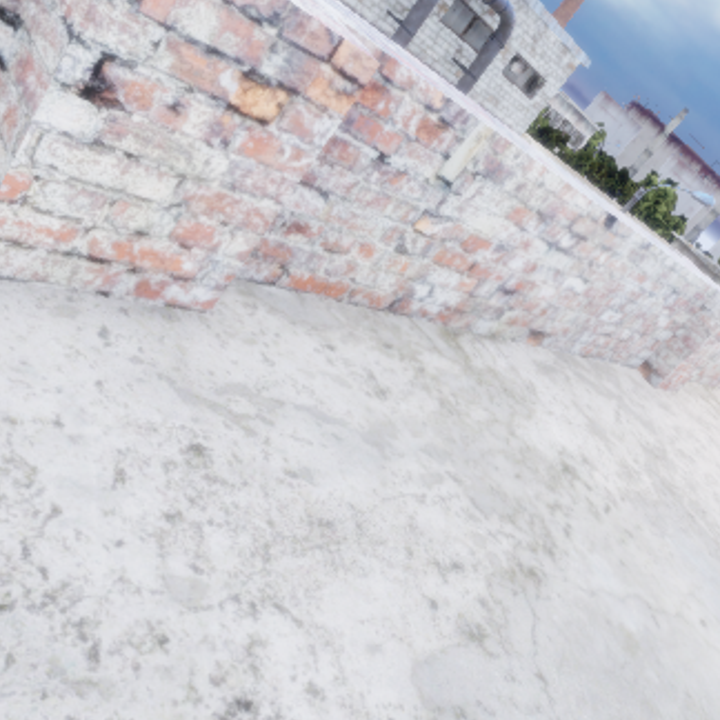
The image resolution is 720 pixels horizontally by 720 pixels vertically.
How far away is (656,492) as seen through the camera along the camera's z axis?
10.7ft

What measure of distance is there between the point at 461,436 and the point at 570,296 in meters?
1.50

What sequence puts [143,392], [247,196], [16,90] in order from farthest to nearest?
[247,196] → [143,392] → [16,90]

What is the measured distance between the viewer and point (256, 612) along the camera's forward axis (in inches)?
53.0

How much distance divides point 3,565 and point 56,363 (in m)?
0.51

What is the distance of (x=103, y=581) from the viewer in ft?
4.02

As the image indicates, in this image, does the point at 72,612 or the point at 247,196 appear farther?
the point at 247,196

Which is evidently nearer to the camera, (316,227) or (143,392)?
(143,392)

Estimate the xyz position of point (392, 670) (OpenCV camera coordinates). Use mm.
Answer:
(72, 633, 1420)

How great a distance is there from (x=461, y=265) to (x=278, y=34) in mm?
1472

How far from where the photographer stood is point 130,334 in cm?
177

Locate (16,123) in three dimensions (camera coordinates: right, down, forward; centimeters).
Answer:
(-62, -43, 148)

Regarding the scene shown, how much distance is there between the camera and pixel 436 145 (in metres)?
2.30

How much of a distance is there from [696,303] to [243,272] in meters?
3.62

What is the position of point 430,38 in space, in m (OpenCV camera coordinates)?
(2.84, -11.95, 27.31)

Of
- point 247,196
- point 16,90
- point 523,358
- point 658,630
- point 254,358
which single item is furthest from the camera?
point 523,358

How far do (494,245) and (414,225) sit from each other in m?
0.50

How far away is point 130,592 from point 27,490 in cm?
24

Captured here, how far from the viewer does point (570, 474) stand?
9.05 ft

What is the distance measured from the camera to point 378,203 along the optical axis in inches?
93.1

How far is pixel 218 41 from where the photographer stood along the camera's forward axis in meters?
1.49

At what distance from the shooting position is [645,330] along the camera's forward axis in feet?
14.9

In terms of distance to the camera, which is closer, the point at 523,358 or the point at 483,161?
the point at 483,161
